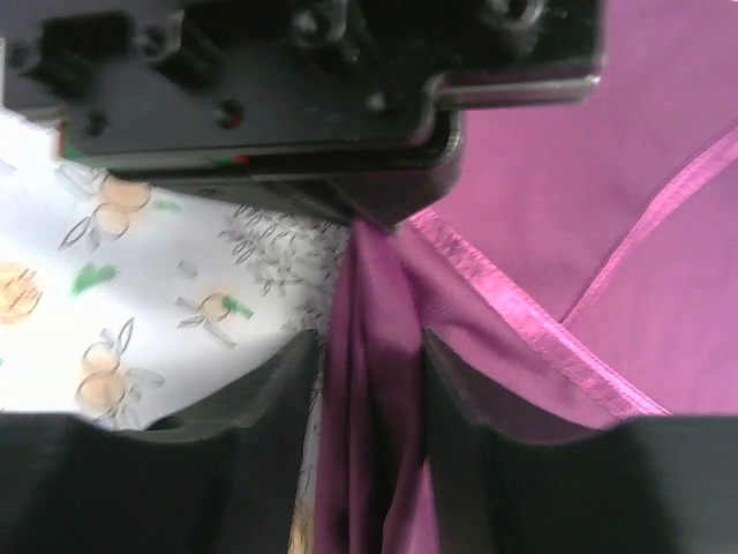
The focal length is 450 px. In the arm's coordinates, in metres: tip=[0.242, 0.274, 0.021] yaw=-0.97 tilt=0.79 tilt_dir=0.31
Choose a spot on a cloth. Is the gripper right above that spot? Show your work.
Cloth: pixel (574, 268)
Going straight down, the gripper lands at: (365, 340)
Error right in the picture: about 0.089 m
Error up in the picture: about 0.022 m
Picture right, in the arm's axes = (cos(yaw), sin(yaw)) = (cos(-0.97), sin(-0.97)) = (0.565, -0.825)
Picture up, in the arm's axes = (-sin(yaw), cos(yaw)) = (0.825, 0.565)
Move = error right * picture right + error up * picture up = 0.089 * (0.565, -0.825) + 0.022 * (0.825, 0.565) = (0.068, -0.061) m
Goal = tip + move = (0.242, 0.274) + (0.068, -0.061) = (0.310, 0.213) m
Distance to move = sqrt(0.068^2 + (-0.061)^2) = 0.091 m
Lined up (within 0.02 m)? 0.091 >= 0.02, so no
